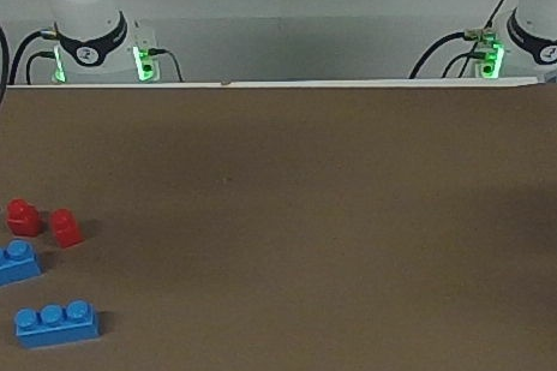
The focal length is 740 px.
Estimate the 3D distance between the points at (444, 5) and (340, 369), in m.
1.256
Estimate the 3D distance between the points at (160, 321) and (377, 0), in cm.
119.0
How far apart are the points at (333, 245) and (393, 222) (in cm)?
9.7
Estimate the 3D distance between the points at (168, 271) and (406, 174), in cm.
38.8
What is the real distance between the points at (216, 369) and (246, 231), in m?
0.219
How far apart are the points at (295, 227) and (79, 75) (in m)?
0.544
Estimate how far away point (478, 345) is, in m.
0.971
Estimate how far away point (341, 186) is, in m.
1.125
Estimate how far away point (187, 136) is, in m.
1.176
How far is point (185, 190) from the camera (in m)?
1.110
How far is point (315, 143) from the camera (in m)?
1.170
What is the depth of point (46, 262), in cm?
103.1
